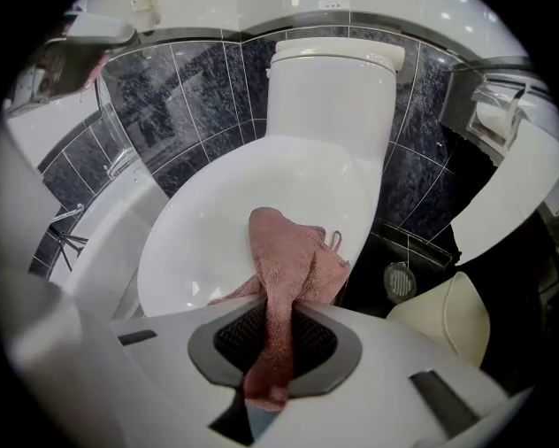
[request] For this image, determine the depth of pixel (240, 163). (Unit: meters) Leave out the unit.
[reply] 0.265
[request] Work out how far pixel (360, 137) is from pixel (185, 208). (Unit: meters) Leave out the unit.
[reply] 0.443
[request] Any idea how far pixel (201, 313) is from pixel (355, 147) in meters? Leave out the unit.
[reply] 0.448
